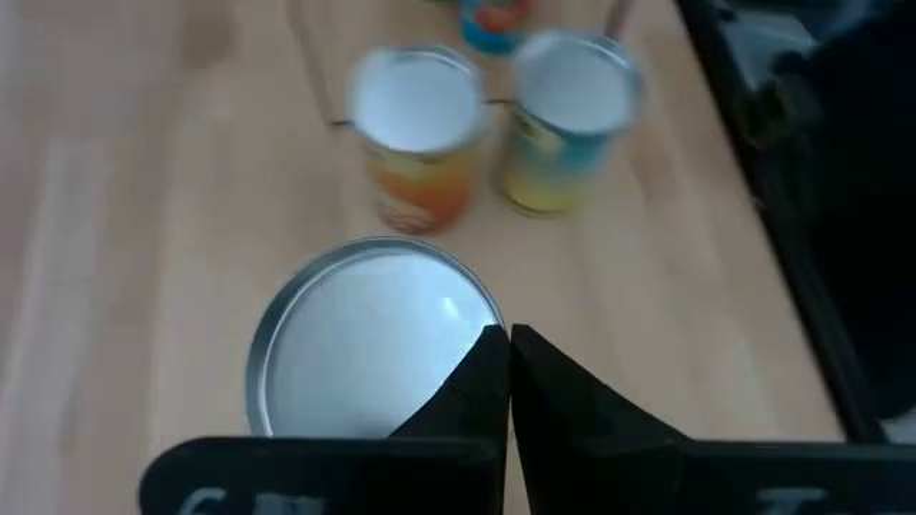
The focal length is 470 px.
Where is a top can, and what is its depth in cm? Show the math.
Location: (580, 79)
Endpoints: (518, 82), (641, 82)
Size in pixels = 641 - 518 = 123 px
True size ≈ 6.7 cm
Depth = focal length * true size / size in pixels = 470 * 6.7 / 123 = 25.6 cm
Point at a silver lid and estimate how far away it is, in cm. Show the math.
Location: (415, 100)
Endpoints: (348, 99), (483, 99)
Size in pixels = 483 - 348 = 135 px
True size ≈ 6.7 cm
Depth = focal length * true size / size in pixels = 470 * 6.7 / 135 = 23.3 cm
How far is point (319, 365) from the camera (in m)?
0.120
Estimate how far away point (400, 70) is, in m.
0.236
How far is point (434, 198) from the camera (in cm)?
26.2
